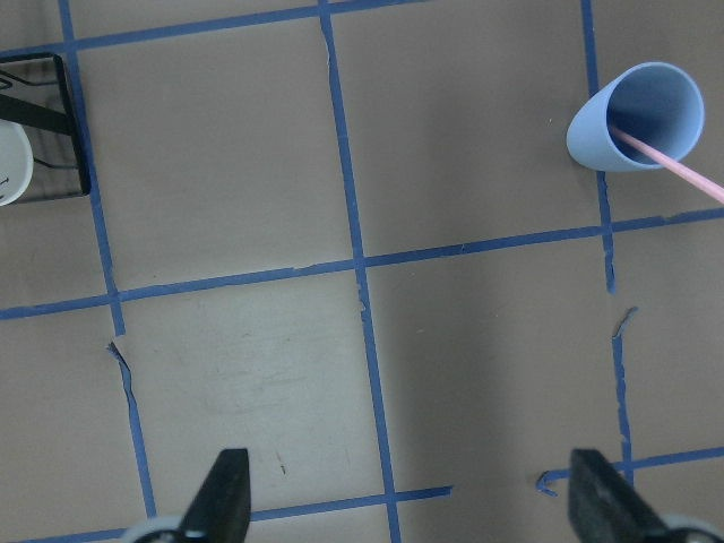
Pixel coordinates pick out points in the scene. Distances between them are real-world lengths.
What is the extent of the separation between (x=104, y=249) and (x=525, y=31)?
44.5cm

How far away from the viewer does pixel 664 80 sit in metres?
0.404

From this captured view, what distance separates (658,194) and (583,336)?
15.3 centimetres

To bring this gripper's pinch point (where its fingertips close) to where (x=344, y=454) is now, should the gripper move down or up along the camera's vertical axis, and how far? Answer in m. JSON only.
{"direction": "down", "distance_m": 0.121}

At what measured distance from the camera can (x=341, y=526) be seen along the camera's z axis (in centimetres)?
52.5

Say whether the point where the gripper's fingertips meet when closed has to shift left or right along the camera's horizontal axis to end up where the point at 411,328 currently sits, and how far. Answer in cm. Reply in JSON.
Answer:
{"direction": "right", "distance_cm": 3.2}

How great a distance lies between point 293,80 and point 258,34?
0.172ft

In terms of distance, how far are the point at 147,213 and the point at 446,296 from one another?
29.5 cm

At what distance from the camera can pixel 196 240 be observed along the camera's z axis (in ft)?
1.641

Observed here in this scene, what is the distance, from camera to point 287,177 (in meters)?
0.495

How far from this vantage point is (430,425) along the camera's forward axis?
1.693ft

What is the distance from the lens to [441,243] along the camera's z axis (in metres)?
0.501

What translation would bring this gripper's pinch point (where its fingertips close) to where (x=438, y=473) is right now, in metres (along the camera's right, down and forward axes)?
(0.060, 0.141, 0.360)

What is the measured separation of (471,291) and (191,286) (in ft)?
0.881

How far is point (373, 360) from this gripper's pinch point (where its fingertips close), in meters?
0.351

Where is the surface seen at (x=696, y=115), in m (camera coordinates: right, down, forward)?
(0.251, -0.120, 0.396)

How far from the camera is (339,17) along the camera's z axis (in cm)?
48.3

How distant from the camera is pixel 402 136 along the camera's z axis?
0.492 metres

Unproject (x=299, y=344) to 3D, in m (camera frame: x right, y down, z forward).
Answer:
(-0.064, 0.069, 0.509)

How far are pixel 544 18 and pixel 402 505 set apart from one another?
19.11 inches

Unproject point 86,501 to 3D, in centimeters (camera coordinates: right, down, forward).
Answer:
(-27.7, 22.7, 52.1)

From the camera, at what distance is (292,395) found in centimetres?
51.3
